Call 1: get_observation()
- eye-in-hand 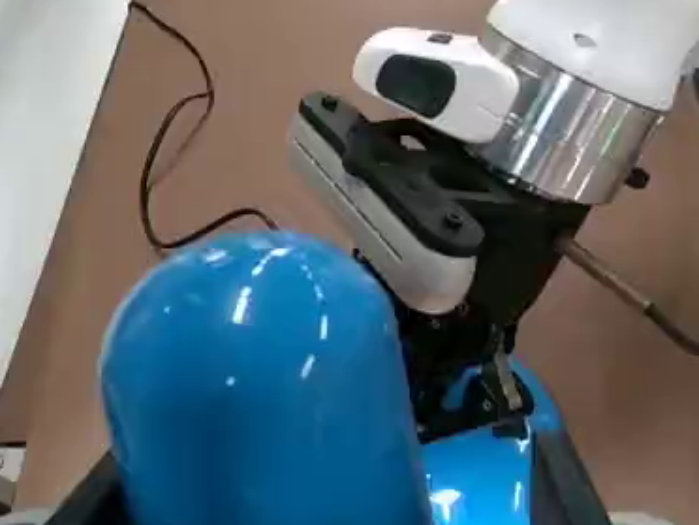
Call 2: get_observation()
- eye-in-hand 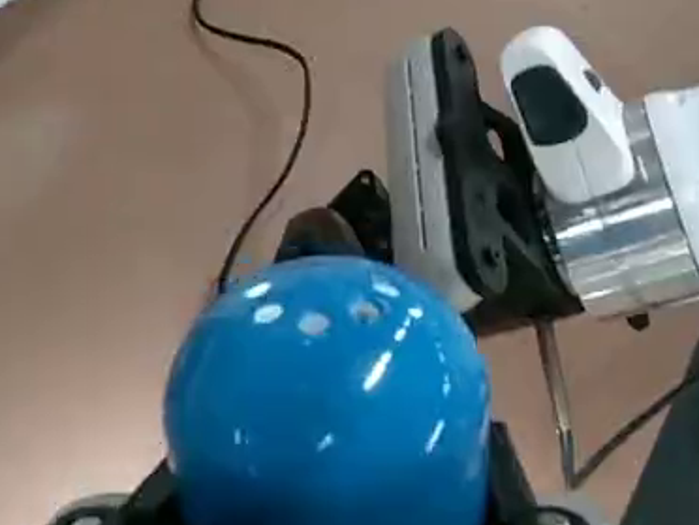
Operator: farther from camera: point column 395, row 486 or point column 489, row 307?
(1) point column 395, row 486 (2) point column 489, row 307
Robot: 2
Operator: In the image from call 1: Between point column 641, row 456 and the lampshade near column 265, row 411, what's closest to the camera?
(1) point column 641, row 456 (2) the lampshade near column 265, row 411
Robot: 2
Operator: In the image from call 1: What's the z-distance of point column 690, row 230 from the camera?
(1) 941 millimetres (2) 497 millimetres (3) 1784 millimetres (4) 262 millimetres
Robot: 2
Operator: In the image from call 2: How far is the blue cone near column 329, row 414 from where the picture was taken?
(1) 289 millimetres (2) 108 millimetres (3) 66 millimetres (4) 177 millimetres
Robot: 2
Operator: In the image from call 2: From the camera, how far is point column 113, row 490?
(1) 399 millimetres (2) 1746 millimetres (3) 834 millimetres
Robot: 1
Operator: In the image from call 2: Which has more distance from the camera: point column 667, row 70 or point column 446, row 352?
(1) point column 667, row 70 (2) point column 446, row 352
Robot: 1
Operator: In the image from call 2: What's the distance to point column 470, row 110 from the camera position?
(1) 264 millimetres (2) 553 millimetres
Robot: 1
